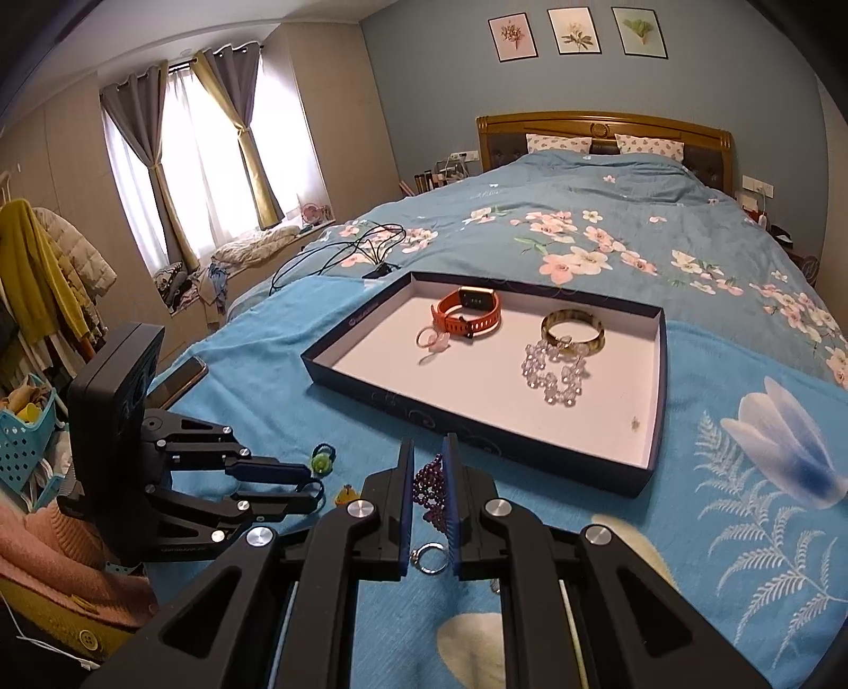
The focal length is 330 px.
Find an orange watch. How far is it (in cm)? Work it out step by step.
Position in the image: (469, 297)
Opposite edges: (431, 312), (500, 312)
Apparent size = 500 - 431 = 69 px
Actual size: about 6.9 cm
Distance from the camera = focal length * actual size / apparent size = 330 * 6.9 / 69 = 33.0 cm
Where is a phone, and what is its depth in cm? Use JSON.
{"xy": [190, 374], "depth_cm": 36.8}
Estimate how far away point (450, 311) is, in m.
0.36
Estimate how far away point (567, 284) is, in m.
0.48
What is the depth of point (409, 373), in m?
0.29
